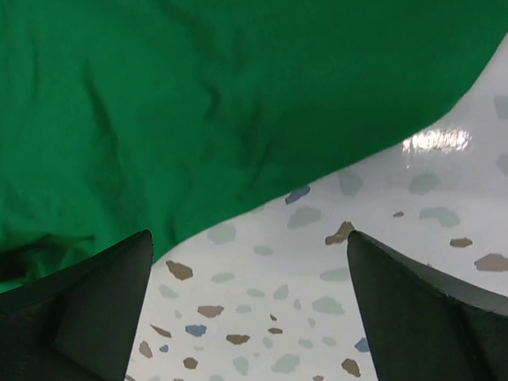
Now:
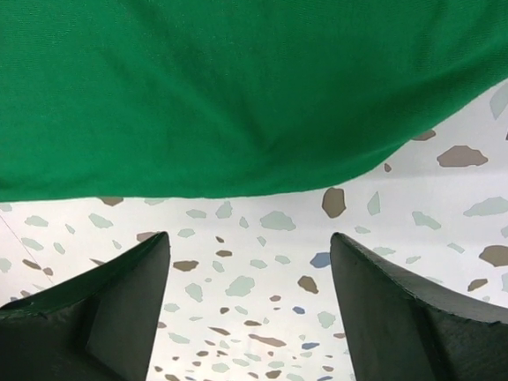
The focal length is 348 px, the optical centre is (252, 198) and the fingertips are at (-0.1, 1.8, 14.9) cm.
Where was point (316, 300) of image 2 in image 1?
out of view
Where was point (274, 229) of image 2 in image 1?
[324, 313]
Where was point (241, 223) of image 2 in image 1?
[294, 305]
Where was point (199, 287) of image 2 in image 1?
[247, 361]
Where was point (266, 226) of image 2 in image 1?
[317, 309]
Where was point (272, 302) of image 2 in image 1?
out of view
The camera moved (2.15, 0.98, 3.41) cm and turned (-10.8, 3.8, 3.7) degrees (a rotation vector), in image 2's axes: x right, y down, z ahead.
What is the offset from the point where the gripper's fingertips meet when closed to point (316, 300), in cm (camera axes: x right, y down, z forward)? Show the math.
Same point in image 1: out of view, so can't triangulate
Estimated depth ≈ 23.7 cm
Right of the camera = (x - centre x) · depth / focal length = (316 - 252) · 23.7 / 348 = 4.4 cm
Down from the camera = (y - centre y) · depth / focal length = (300 - 198) · 23.7 / 348 = 6.9 cm
From the fingertips = (right, down, depth) - fingertips = (4.4, 6.9, 23.7) - (-0.1, 1.8, 14.9) = (4.5, 5.1, 8.8) cm
Between the fingers? no
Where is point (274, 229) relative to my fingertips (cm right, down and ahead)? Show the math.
Same point in image 1: (324, 313)
Lens distortion: small
With the camera's turn undone = (324, 313) rotated by (10.8, -3.8, -3.7) degrees = (303, 239)
Disparity in x = 303 - 274 = 29 px
Pixels from centre = 303 - 252 = 51 px
Depth = (focal length · move right - pixels from centre · move ahead) / disparity = (348 · 2.15 - 51 · 3.41) / 29 = (748.2 - 173.91) / 29 = 574.29 / 29 = 19.8 cm
Right of the camera = (x - centre x) · depth / focal length = (274 - 252) · 19.8 / 348 = 1.3 cm
Down from the camera = (y - centre y) · depth / focal length = (229 - 198) · 19.8 / 348 = 1.8 cm
From the fingertips = (right, down, depth) - fingertips = (1.3, 1.8, 19.8) - (-0.1, 1.8, 14.9) = (1.4, 0.0, 4.9) cm
Between the fingers? no
